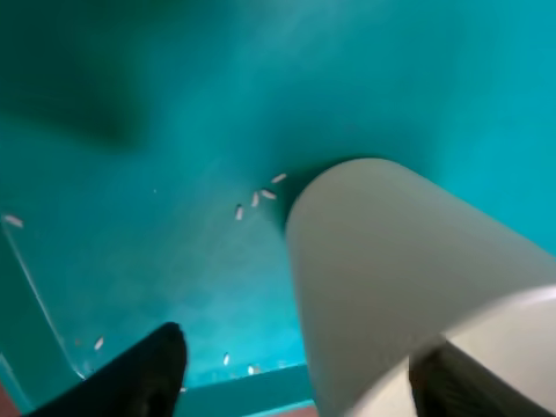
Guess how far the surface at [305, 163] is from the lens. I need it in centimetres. 13.5 centimetres
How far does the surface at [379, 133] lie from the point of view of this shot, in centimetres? 13.5 centimetres
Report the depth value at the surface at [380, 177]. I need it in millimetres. 122 millimetres
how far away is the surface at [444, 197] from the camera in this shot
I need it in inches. 4.4 inches
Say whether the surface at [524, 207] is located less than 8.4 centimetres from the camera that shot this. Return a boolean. False
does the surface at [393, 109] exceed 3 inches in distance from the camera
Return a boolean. True
